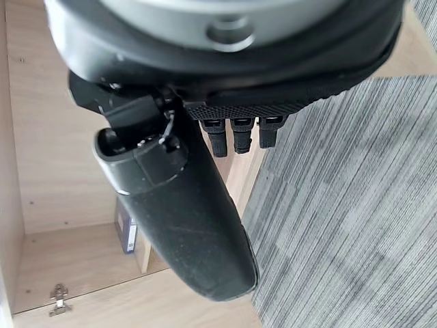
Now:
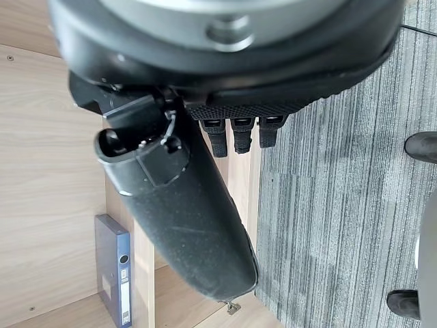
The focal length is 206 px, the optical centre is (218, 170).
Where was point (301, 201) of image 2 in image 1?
[286, 201]
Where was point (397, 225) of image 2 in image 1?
[348, 249]
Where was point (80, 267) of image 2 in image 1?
[104, 202]
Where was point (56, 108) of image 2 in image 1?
hidden
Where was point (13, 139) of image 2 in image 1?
[62, 100]
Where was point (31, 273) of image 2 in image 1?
[69, 200]
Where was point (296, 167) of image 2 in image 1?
[291, 173]
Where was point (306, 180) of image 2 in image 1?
[295, 187]
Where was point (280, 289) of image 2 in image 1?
hidden
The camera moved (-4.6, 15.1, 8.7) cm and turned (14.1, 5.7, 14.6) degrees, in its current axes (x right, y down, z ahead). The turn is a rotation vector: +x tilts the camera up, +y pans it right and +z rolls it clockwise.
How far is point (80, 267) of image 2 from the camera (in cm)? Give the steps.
Same point in image 1: (104, 202)
Lens distortion: small
Corrected for the turn = (104, 202) rotated by (-14.1, -5.7, -14.6) degrees = (84, 297)
Shift in y = 297 - 267 = 30 px
Pixels from centre = 297 - 170 = 127 px
Depth = (focal length × move down - pixels from centre × move ahead) / shift = (206 × 15.1 - 127 × 8.7) / 30 = (3110.6 - 1104.9) / 30 = 2005.7 / 30 = 66.9 cm
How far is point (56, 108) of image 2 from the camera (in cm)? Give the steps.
Same point in image 1: hidden, so can't triangulate
Depth by eye ≈ 57.2 cm
